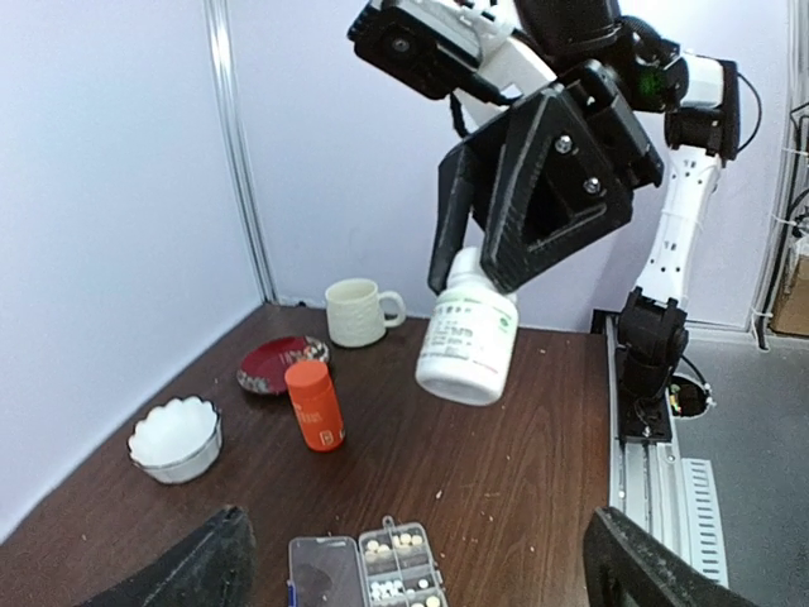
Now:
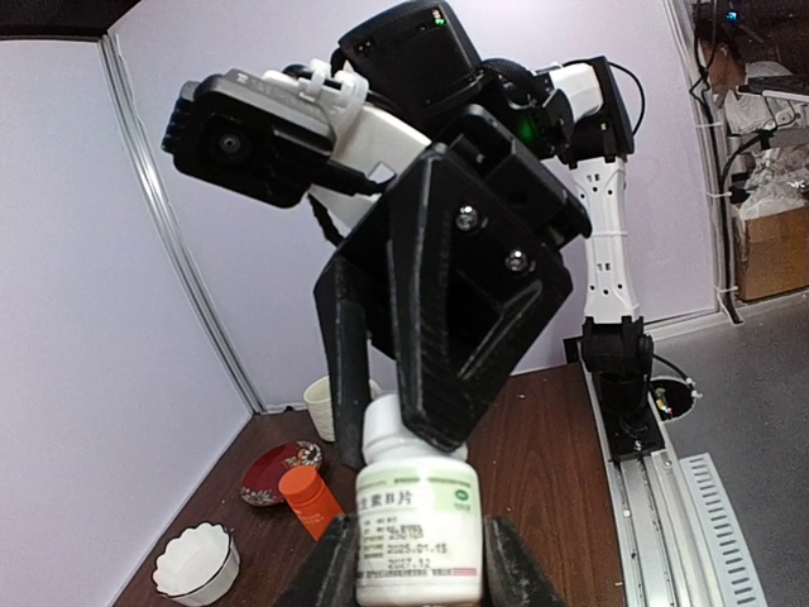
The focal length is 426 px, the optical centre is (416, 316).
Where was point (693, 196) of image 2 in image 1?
[759, 213]
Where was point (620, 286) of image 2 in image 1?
[677, 269]
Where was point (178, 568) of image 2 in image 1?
[156, 439]
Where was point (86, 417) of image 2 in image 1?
[98, 266]
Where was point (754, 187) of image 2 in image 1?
out of view
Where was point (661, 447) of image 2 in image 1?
[668, 440]
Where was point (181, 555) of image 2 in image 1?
[161, 426]
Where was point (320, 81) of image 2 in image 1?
moved
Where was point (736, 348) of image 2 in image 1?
[756, 372]
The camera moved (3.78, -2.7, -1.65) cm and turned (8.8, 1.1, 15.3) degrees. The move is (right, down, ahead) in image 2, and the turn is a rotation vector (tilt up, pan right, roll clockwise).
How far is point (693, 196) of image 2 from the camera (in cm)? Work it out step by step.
In image 1: (759, 213)
Lens distortion: too large to triangulate
Depth by eye ≈ 58.6 cm
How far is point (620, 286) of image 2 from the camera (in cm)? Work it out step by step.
In image 1: (677, 269)
Lens distortion: too large to triangulate
Depth by eye ≈ 45.1 cm
